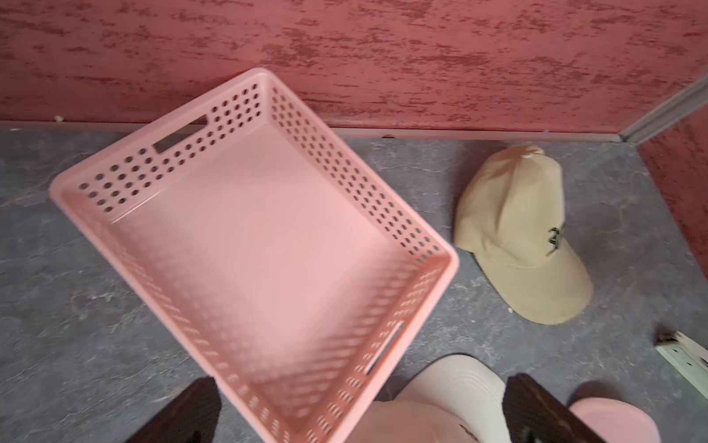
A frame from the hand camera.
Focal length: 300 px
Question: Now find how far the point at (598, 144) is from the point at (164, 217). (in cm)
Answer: 79.6 cm

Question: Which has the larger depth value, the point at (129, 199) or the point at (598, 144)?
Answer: The point at (598, 144)

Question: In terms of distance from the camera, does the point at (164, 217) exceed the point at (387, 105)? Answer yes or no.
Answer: No

